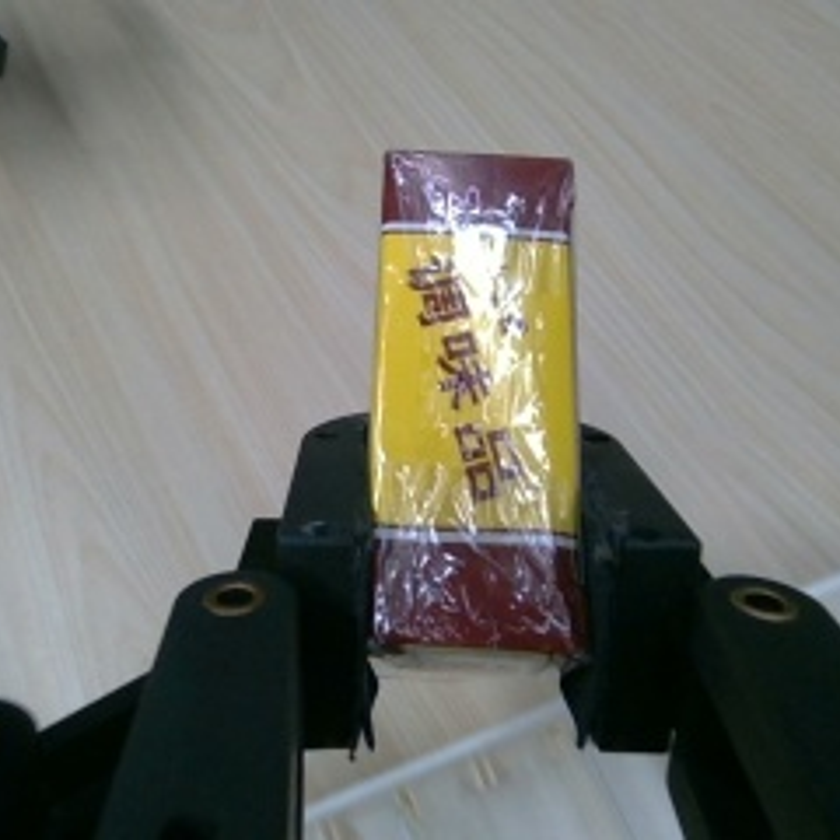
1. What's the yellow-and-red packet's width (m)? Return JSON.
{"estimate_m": 0.023}
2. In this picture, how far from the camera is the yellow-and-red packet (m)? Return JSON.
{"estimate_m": 0.087}
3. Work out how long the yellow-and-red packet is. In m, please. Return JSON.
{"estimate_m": 0.061}
